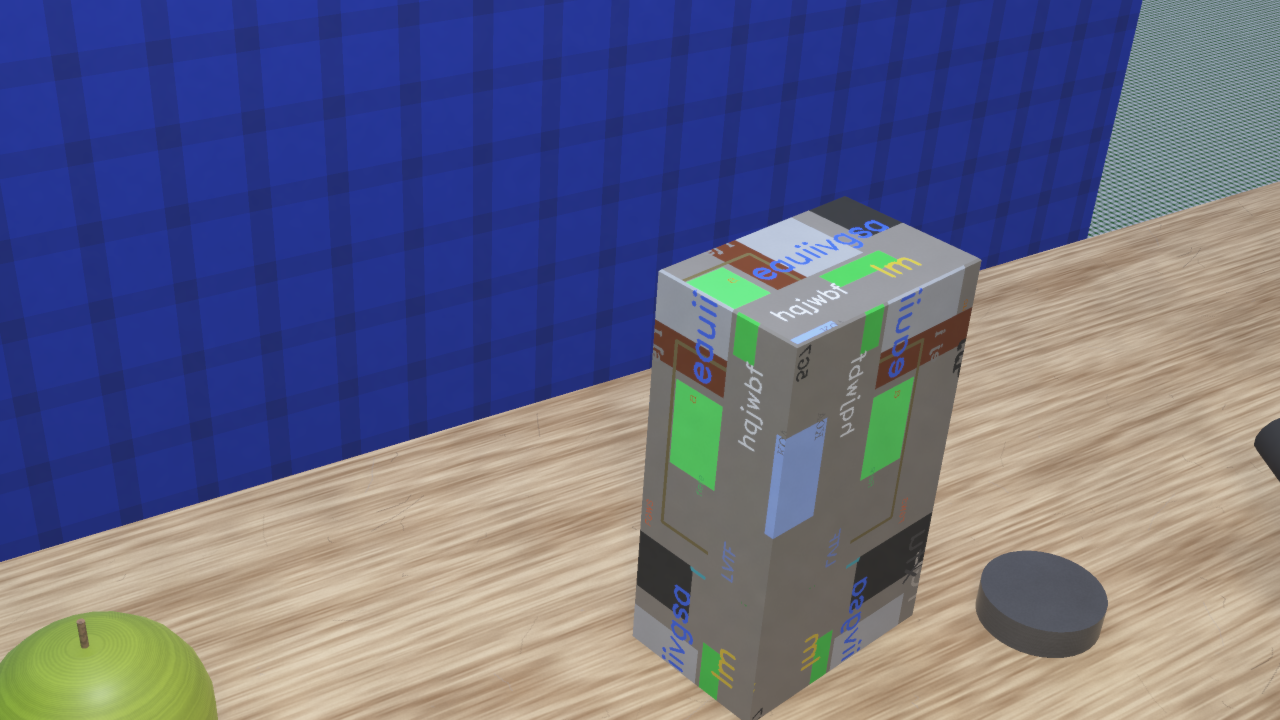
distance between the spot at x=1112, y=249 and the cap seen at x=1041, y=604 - 36.2 cm
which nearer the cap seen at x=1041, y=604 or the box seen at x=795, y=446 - The box
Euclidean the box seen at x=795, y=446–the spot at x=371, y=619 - 19.8 cm
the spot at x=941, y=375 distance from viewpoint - 55.4 cm
